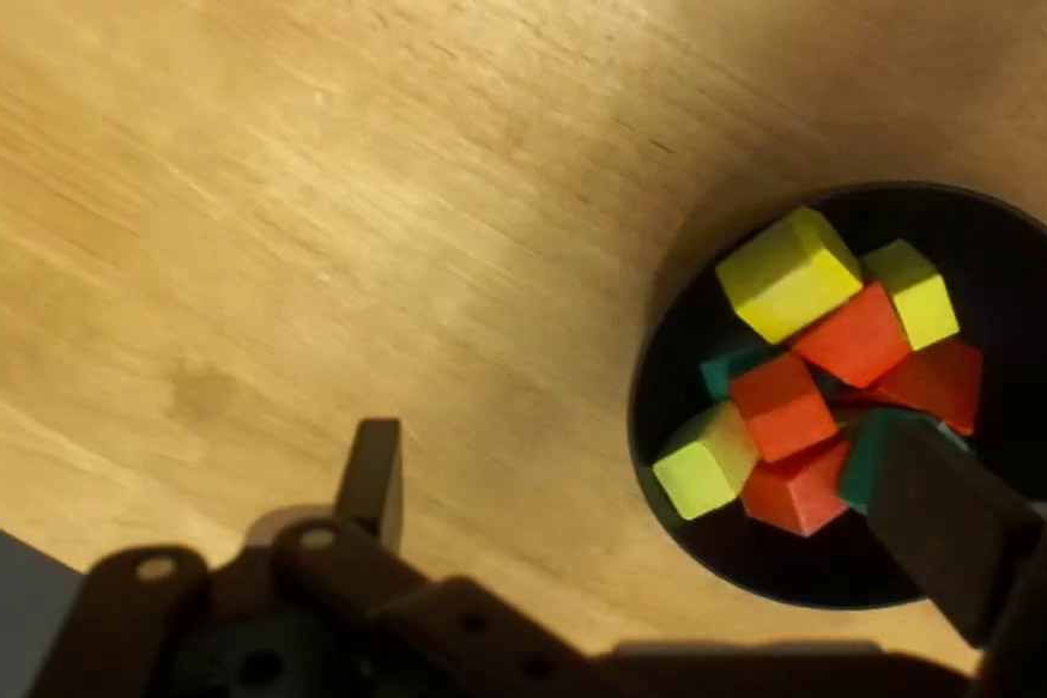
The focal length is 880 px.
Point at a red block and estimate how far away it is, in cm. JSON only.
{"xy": [775, 395], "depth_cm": 33.7}
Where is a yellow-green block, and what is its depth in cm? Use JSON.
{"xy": [902, 269], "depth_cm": 33.6}
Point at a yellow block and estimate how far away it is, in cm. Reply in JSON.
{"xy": [791, 275], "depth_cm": 32.2}
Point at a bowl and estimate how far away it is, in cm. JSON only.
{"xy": [1036, 321], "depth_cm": 33.2}
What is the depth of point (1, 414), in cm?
43.5
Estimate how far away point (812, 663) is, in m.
0.09
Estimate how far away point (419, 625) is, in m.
0.09
